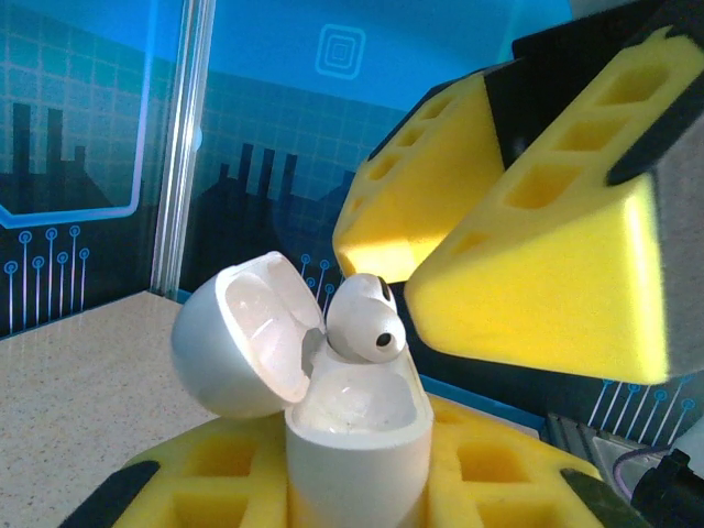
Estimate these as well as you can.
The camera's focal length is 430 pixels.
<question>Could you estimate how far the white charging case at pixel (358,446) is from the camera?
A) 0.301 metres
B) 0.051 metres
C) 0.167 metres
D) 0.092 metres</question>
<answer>B)</answer>
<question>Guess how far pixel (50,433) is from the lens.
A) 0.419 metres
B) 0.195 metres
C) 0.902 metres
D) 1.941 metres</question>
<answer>A)</answer>
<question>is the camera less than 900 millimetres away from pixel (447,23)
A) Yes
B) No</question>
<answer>A)</answer>
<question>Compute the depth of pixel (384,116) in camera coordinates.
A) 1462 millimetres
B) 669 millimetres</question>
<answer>B)</answer>
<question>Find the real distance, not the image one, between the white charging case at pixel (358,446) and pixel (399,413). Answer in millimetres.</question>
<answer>11 millimetres</answer>
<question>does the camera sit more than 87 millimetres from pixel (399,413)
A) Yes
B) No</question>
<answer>B)</answer>
